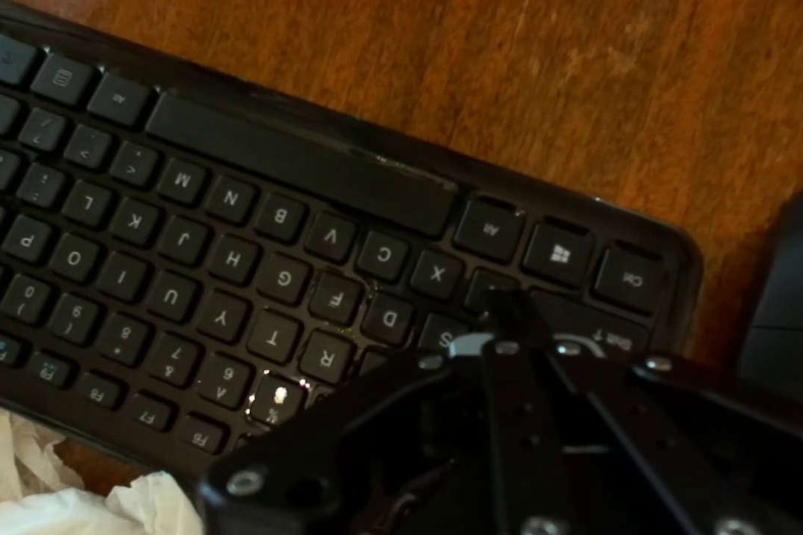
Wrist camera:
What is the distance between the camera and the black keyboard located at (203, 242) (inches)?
Approx. 7.3 inches.

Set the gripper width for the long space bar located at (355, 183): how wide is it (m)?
Approx. 0.017 metres.

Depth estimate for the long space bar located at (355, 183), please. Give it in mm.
Approx. 186 millimetres.

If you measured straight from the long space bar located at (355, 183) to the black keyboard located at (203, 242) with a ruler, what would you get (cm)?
Approx. 5.5 centimetres.

